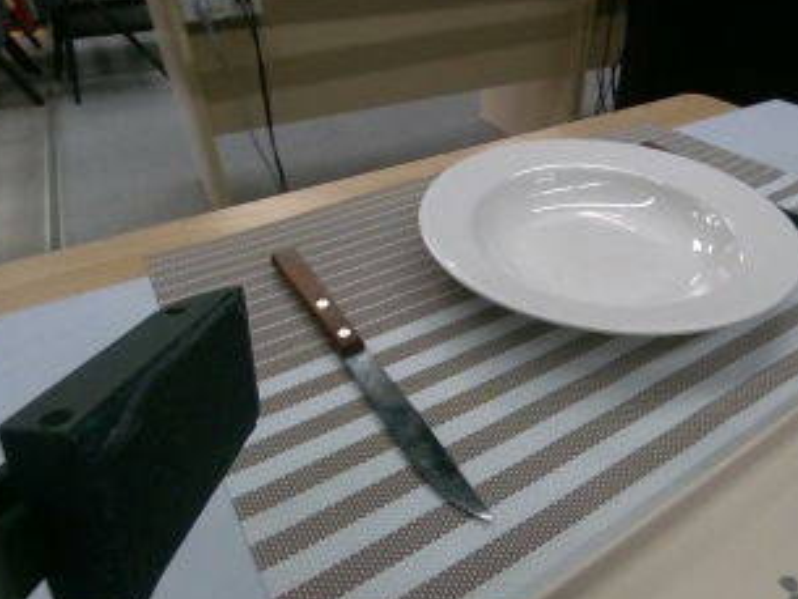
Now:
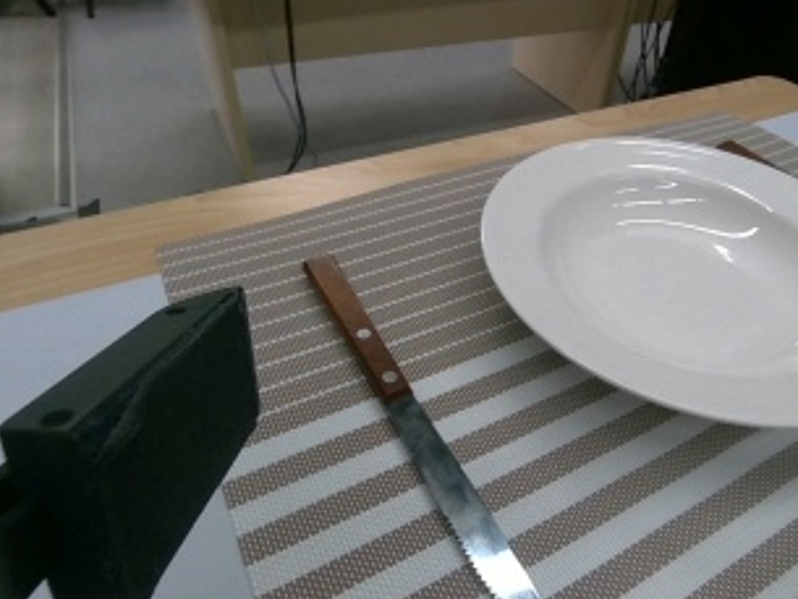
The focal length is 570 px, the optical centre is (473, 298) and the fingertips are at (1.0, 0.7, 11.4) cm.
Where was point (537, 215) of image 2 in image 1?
[468, 205]
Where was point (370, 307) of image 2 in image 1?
[331, 288]
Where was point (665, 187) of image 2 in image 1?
[575, 175]
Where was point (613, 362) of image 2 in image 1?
[541, 305]
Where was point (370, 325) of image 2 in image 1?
[328, 298]
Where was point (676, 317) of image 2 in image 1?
[590, 275]
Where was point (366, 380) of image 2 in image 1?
[325, 340]
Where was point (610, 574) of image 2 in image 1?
[531, 465]
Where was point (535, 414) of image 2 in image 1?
[472, 355]
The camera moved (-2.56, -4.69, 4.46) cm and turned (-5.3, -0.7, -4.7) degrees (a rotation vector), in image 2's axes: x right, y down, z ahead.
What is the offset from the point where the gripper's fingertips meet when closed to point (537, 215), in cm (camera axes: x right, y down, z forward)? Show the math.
Same point in image 1: (468, 205)
Lens distortion: small
With the camera's turn undone = (468, 205) rotated by (5.3, 0.7, 4.7) degrees = (485, 150)
Parallax in y = 150 − 215 = -65 px
Pixels from centre = 150 − 298 = -148 px
Depth = (focal length × move down − pixels from centre × move ahead) ÷ parallax = (570 × (-4.69) − (-148) × 4.46) ÷ (-65) = (-2673.3 − (-660.08)) ÷ (-65) = -2013.22 ÷ (-65) = 31.0 cm
Right of the camera = (x − centre x) × depth ÷ focal length = (537 − 473) × 31.0 ÷ 570 = 3.5 cm
Down from the camera = (y − centre y) × depth ÷ focal length = (215 − 298) × 31.0 ÷ 570 = -4.5 cm
Offset = (right, down, depth) − fingertips = (3.5, -4.5, 31.0) − (1.0, 0.7, 11.4) = (2.5, -5.2, 19.6) cm
Between the fingers? no
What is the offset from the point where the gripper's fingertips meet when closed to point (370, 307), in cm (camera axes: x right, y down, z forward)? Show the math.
Same point in image 1: (331, 288)
Lens distortion: small
With the camera's turn undone = (331, 288) rotated by (5.3, 0.7, 4.7) degrees = (341, 224)
Parallax in y = 224 − 307 = -83 px
Pixels from centre = 224 − 298 = -74 px
Depth = (focal length × move down − pixels from centre × move ahead) ÷ parallax = (570 × (-4.69) − (-74) × 4.46) ÷ (-83) = (-2673.3 − (-330.04)) ÷ (-83) = -2343.26 ÷ (-83) = 28.2 cm
Right of the camera = (x − centre x) × depth ÷ focal length = (370 − 473) × 28.2 ÷ 570 = -5.1 cm
Down from the camera = (y − centre y) × depth ÷ focal length = (307 − 298) × 28.2 ÷ 570 = 0.4 cm
Offset = (right, down, depth) − fingertips = (-5.1, 0.4, 28.2) − (1.0, 0.7, 11.4) = (-6.1, -0.3, 16.8) cm
Between the fingers? no
